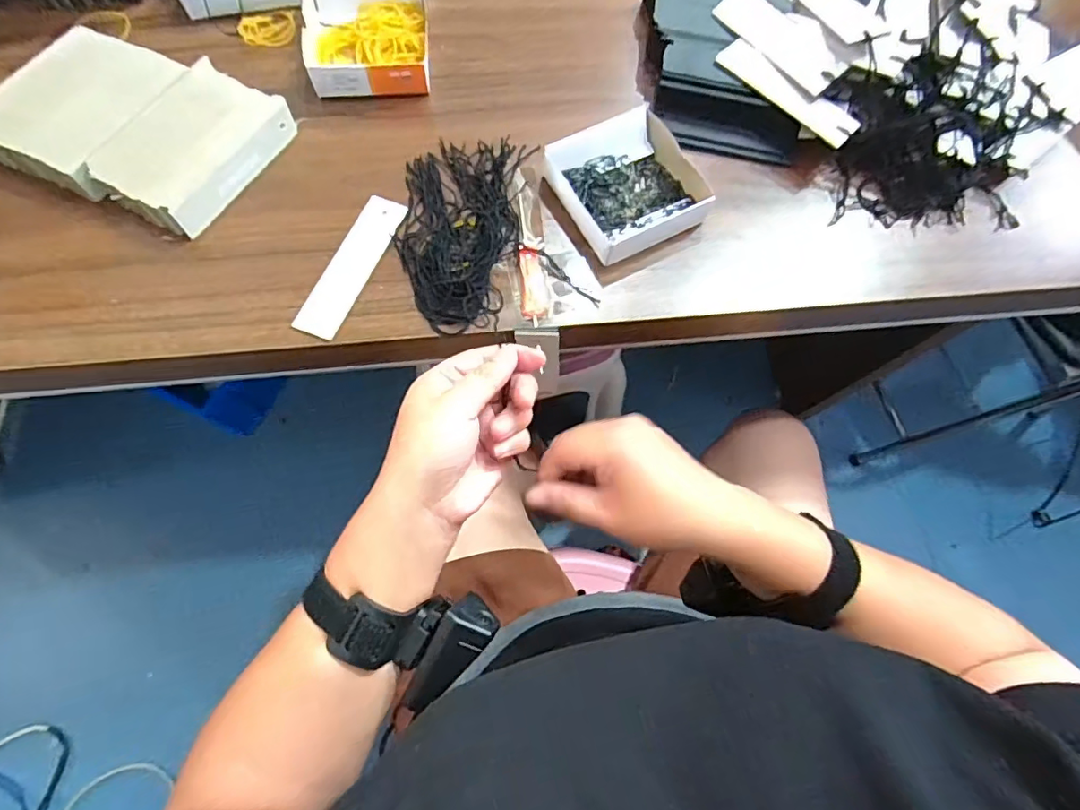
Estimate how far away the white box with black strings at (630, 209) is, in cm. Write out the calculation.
Opposite edges: (590, 126), (665, 241)
True size ~ 11.0 cm
Apparent size = sqrt((665 - 590)**2 + (241 - 126)**2) = 137 px
Focal length ~ 530 px
Distance = focal length * true size / apparent size = 530 * 11.0 / 137 = 42.6 cm
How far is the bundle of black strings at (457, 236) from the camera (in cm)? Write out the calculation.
Opposite edges: (479, 140), (443, 335)
True size ~ 15.5 cm
Apparent size = sqrt((479 - 443)**2 + (335 - 140)**2) = 198 px
Distance = focal length * true size / apparent size = 530 * 15.5 / 198 = 41.5 cm
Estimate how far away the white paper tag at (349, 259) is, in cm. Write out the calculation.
Opposite edges: (391, 200), (310, 334)
True size ~ 12.0 cm
Apparent size = sqrt((391 - 310)**2 + (334 - 200)**2) = 157 px
Distance = focal length * true size / apparent size = 530 * 12.0 / 157 = 40.5 cm
